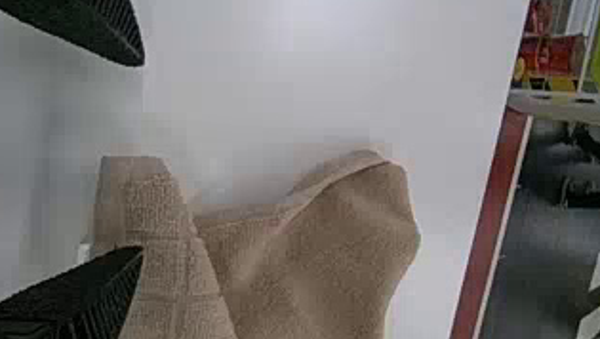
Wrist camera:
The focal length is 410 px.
Question: Depth to the surface at (591, 202), please. I need it in mm. No need to be exact.
Answer: Roughly 3935 millimeters

Question: For this image, determine the depth of the surface at (597, 187). I need it in mm. No need to be exact.
Answer: Roughly 4493 millimeters

Question: how far is it the surface at (418, 267) to the surface at (501, 185)
I need it in mm. No need to be exact.
Answer: Roughly 2557 millimeters

Question: depth of the surface at (418, 267)
I need it in mm. No need to be exact.
Answer: Roughly 423 millimeters

Question: does the surface at (501, 185) exceed 1000 millimeters in distance from the camera
Reply YES or NO.
Answer: YES

